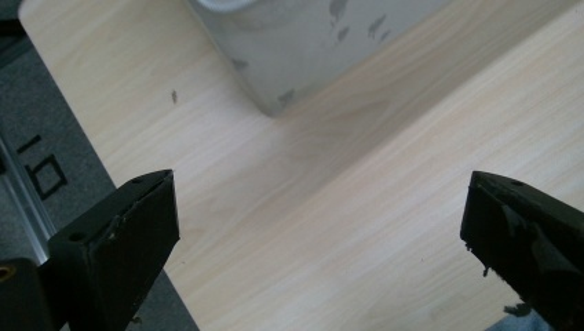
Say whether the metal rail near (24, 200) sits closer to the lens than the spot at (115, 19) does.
No.
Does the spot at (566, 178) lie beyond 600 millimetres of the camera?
No.
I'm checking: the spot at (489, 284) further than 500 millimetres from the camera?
No.
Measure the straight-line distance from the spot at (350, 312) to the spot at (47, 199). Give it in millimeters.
I'd say 1139 millimetres.
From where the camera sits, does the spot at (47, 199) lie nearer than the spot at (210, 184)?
No.
